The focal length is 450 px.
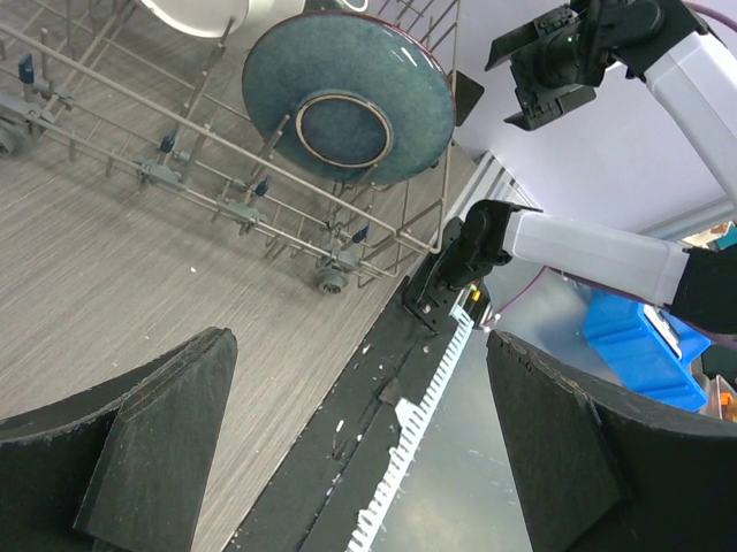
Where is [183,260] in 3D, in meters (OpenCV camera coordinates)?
(-0.185, -0.018, 0.449)

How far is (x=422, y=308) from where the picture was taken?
59.6 cm

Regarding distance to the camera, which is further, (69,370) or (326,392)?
(326,392)

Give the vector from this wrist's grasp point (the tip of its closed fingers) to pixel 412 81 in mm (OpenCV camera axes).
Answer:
(40, -187, 235)

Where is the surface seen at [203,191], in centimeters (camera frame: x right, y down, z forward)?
(-17.9, -9.4, 48.5)

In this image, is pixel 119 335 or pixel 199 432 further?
pixel 119 335

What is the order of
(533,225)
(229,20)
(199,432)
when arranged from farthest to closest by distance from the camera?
(533,225), (229,20), (199,432)

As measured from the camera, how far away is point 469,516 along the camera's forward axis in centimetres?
53.4

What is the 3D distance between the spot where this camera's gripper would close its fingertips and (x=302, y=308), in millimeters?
364

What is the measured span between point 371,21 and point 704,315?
1.169ft

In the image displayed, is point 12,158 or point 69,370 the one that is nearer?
point 69,370

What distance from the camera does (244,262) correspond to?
485mm

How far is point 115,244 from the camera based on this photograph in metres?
0.418

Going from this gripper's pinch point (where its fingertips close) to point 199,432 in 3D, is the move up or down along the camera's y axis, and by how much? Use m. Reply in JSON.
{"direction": "down", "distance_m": 0.021}

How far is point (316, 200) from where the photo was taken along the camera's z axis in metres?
0.564

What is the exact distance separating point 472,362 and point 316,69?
42.7cm

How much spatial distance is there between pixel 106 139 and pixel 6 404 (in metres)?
0.258

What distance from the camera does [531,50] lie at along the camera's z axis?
0.536 metres

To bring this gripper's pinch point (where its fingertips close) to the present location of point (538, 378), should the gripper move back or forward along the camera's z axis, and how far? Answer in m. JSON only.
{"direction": "back", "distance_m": 0.045}

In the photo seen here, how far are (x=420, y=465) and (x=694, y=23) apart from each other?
0.502m

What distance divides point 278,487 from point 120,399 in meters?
0.385

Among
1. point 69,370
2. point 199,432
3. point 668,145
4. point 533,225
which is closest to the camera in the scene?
point 199,432

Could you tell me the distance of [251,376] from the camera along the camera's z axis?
0.447m

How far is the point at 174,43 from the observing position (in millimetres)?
528

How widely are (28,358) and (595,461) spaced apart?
1.353ft

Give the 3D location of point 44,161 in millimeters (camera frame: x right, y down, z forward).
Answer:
(-296, -107, 407)

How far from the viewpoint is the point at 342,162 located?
47.1 cm
